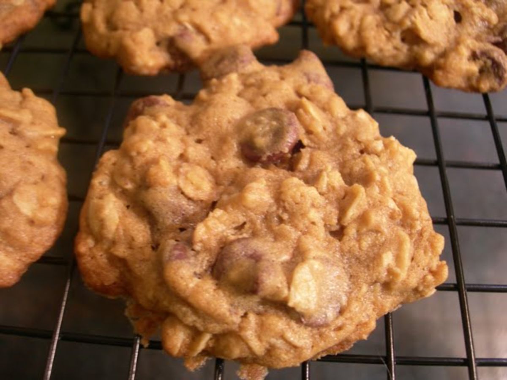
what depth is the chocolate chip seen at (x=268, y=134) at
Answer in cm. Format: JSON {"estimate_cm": 14.5}
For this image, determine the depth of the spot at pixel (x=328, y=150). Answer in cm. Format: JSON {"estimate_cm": 14.7}
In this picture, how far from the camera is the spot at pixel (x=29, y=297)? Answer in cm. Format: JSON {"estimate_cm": 18.0}
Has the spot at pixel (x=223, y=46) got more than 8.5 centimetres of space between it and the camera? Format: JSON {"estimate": true}
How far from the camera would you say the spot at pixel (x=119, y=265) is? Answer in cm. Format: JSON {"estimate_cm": 14.1}
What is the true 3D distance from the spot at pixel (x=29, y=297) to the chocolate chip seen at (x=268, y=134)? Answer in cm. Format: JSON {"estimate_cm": 7.0}
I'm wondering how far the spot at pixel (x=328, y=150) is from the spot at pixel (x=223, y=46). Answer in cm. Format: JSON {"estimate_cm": 3.5}
